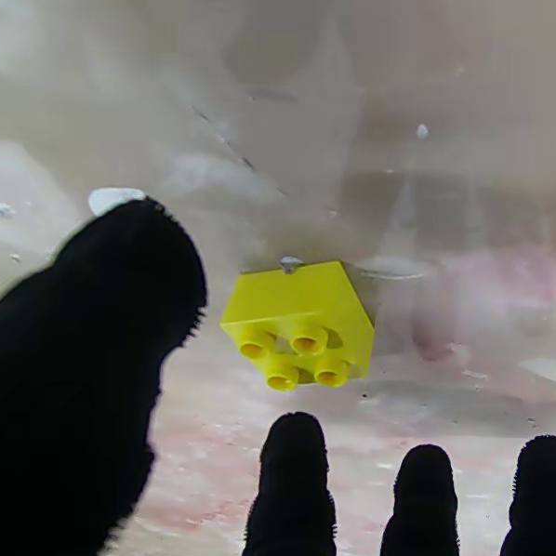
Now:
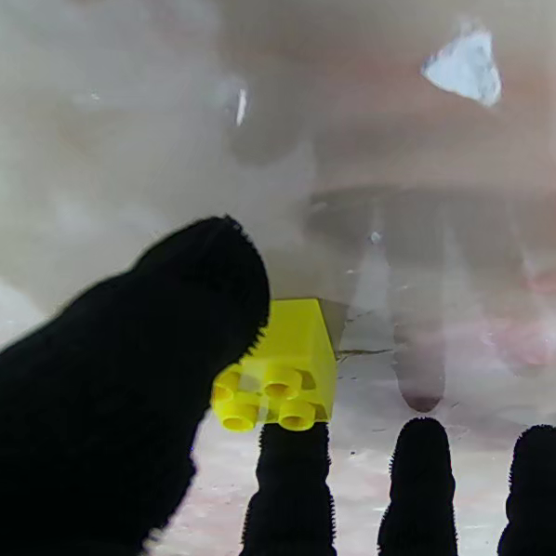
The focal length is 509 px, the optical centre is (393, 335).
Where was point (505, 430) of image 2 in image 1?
[524, 382]
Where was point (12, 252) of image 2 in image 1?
[39, 118]
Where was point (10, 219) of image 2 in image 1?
[41, 77]
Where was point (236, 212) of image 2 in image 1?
[279, 85]
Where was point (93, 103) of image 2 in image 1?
out of view
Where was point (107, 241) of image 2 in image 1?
[139, 111]
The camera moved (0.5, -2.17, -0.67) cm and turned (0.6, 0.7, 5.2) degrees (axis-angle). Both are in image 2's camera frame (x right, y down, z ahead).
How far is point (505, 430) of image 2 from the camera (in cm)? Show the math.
Same point in image 1: (524, 382)
Lens distortion: small
With the camera's turn undone = (524, 382) rotated by (-0.6, -0.7, -5.2) degrees = (521, 375)
Shift in y = 375 - 430 = -55 px
Pixels from centre = 375 - 335 = 40 px
Depth = (focal length * move down - pixels from centre * move ahead) / shift = (509 * (-2.17) - 40 * (-0.67)) / (-55) = (-1104.53 - (-26.8)) / (-55) = -1077.73 / (-55) = 19.6 cm
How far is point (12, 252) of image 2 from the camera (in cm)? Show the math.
Same point in image 1: (39, 118)
Lens distortion: small
With the camera's turn undone = (39, 118) rotated by (-0.6, -0.7, -5.2) degrees = (13, 156)
Shift in y = 156 - 252 = -96 px
Pixels from centre = 156 - 335 = -179 px
Depth = (focal length * move down - pixels from centre * move ahead) / shift = (509 * (-2.17) - (-179) * (-0.67)) / (-96) = (-1104.53 - 119.93) / (-96) = -1224.46 / (-96) = 12.8 cm
